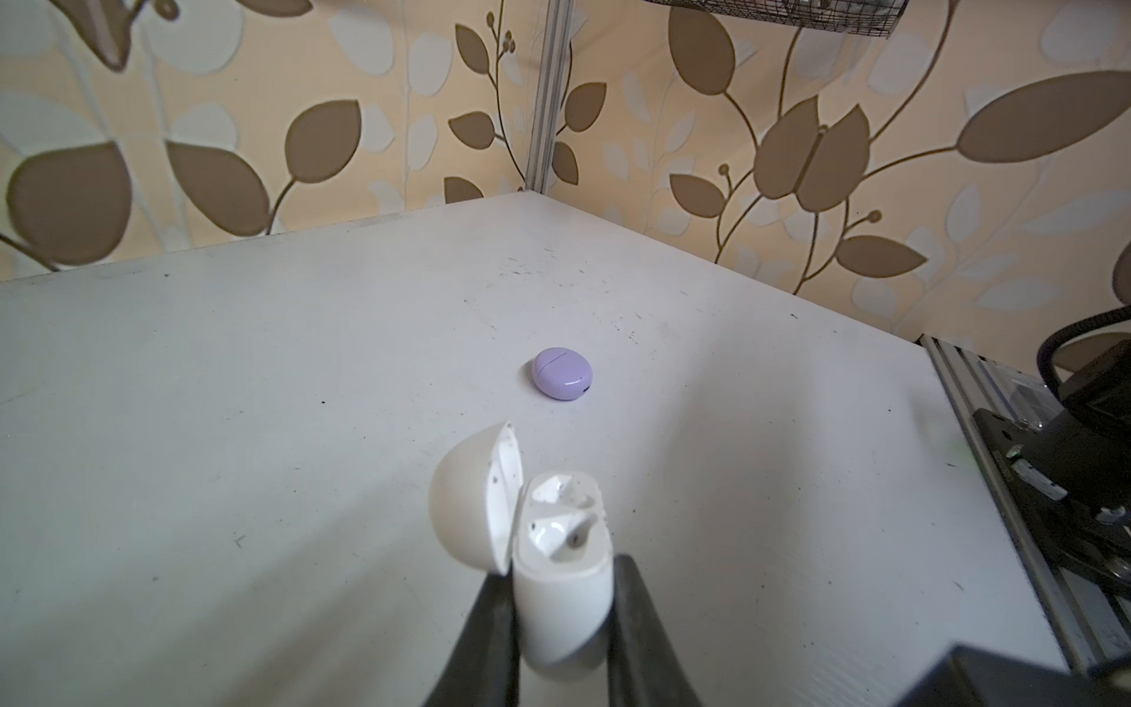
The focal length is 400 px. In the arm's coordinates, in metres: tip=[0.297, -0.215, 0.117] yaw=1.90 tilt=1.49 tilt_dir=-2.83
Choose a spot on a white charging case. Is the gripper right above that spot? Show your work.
White charging case: pixel (560, 602)
Going straight down, the gripper lands at: (562, 580)
Gap right in the picture ≈ -0.003 m
Gap up in the picture ≈ -0.015 m
Picture right, in the arm's axes = (cos(yaw), sin(yaw)) = (cos(1.90), sin(1.90)) = (-0.323, 0.946)
Picture up, in the arm's axes = (-sin(yaw), cos(yaw)) = (-0.946, -0.323)
Move = gap right × picture right + gap up × picture up = -0.003 × (-0.323, 0.946) + (-0.015) × (-0.946, -0.323) = (0.015, 0.002) m
Target = tip + move = (0.297, -0.215) + (0.015, 0.002) = (0.312, -0.213) m
Distance to move = √(0.015² + 0.002²) = 0.015 m
Lined up (within 0.02 m)? 0.015 < 0.02, so yes
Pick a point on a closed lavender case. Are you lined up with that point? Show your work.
Closed lavender case: pixel (562, 375)
Going straight down, the gripper lands at: (562, 580)
Gap right in the picture ≈ 0.016 m
Gap up in the picture ≈ 0.198 m
Picture right, in the arm's axes = (cos(yaw), sin(yaw)) = (cos(1.90), sin(1.90)) = (-0.323, 0.946)
Picture up, in the arm's axes = (-sin(yaw), cos(yaw)) = (-0.946, -0.323)
Move = gap right × picture right + gap up × picture up = 0.016 × (-0.323, 0.946) + 0.198 × (-0.946, -0.323) = (-0.192, -0.049) m
Target = tip + move = (0.297, -0.215) + (-0.192, -0.049) = (0.105, -0.264) m
Distance to move = √((-0.192)² + (-0.049)²) = 0.198 m
Lined up (within 0.02 m)? 0.198 ≥ 0.02, so no
